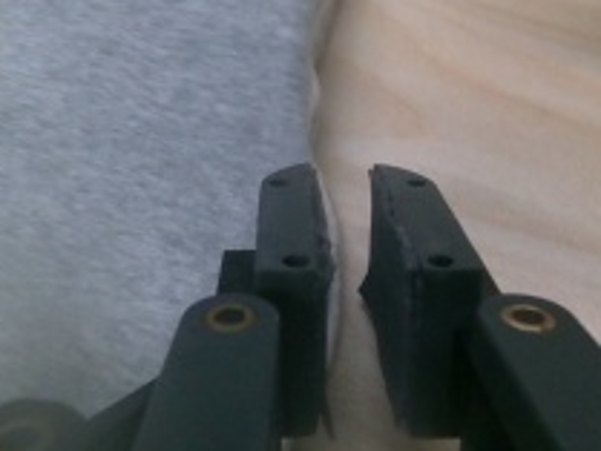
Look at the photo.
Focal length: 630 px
Prompt: How far off is the point at (153, 311) from whoever took this picture? (in centimetres)
Response: roughly 9.9 centimeters

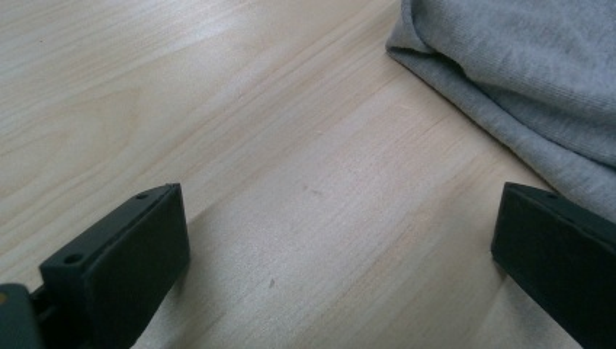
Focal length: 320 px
Prompt: How far off is the point at (526, 333) from whoever took this picture? (in centimetres)
Response: roughly 8.8 centimeters

